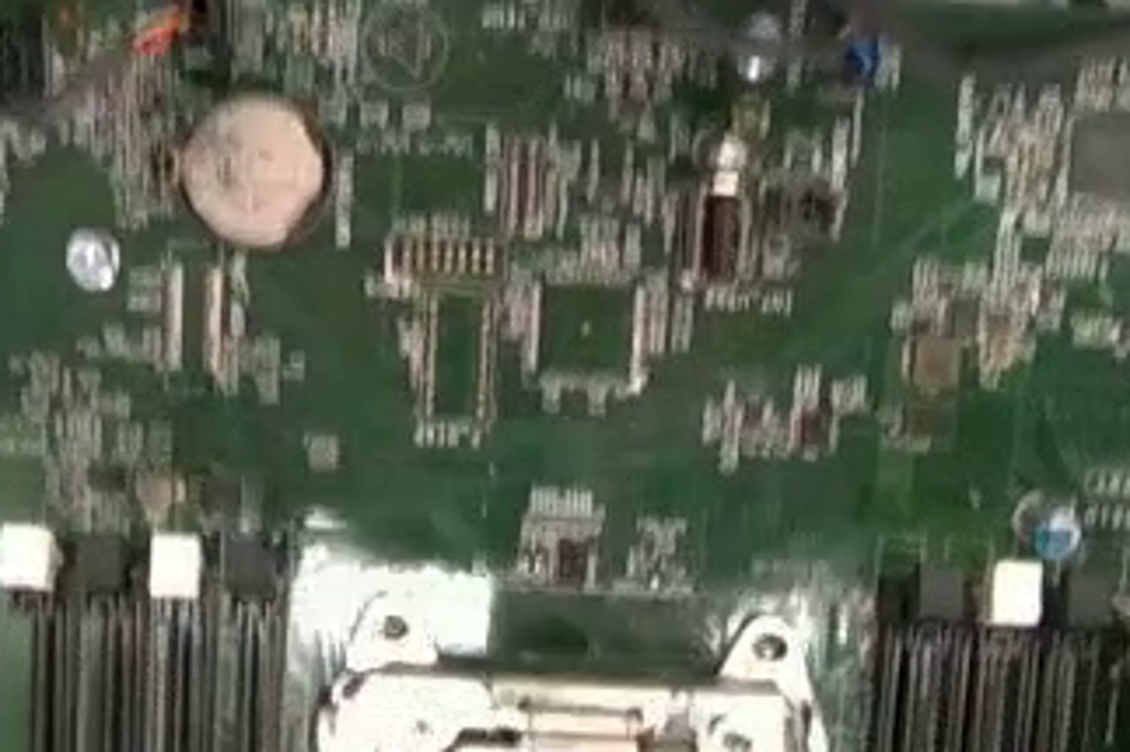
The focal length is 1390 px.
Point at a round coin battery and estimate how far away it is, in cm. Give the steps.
Pixel: (250, 173)
Edges: (202, 223), (309, 117)
Size in pixels = √((309 - 202)² + (223 - 117)²) = 151 px
True size ≈ 2.1 cm
Depth = focal length × true size / size in pixels = 1390 × 2.1 / 151 = 19.3 cm
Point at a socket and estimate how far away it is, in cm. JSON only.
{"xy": [421, 718], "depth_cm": 20.3}
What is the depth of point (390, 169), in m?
0.202
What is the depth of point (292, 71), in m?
0.201
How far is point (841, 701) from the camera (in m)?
0.208
